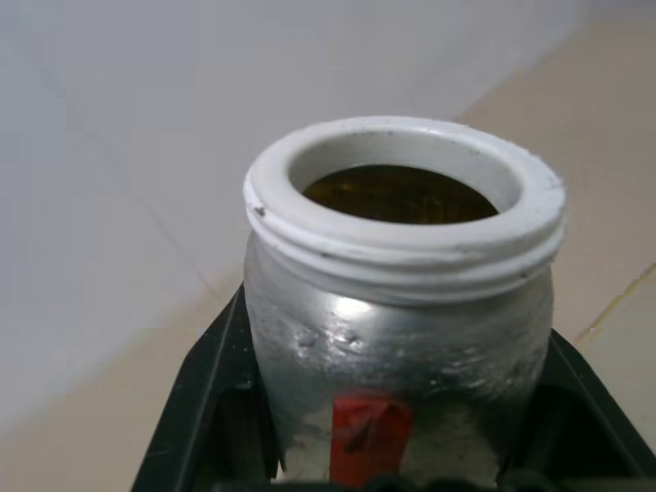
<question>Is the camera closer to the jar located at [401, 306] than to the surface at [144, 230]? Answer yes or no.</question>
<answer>yes</answer>
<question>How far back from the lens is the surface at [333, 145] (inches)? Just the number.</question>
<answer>2.6</answer>
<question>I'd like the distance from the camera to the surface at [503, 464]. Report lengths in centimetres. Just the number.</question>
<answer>6.5</answer>
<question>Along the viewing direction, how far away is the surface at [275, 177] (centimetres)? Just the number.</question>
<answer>5.8</answer>
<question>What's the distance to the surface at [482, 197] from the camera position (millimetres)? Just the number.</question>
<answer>64</answer>
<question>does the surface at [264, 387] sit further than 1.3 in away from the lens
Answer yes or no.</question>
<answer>yes</answer>
